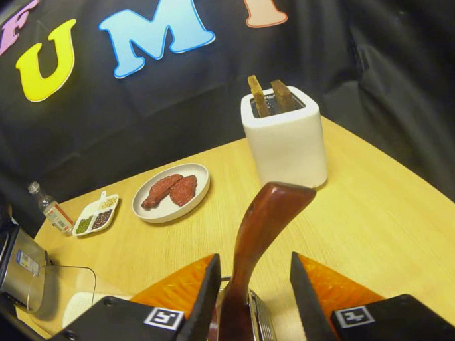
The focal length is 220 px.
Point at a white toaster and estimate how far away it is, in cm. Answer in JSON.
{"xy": [285, 138], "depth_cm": 31.0}
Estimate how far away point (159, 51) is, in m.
0.583
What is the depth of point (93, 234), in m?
0.416
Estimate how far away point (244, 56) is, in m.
0.671
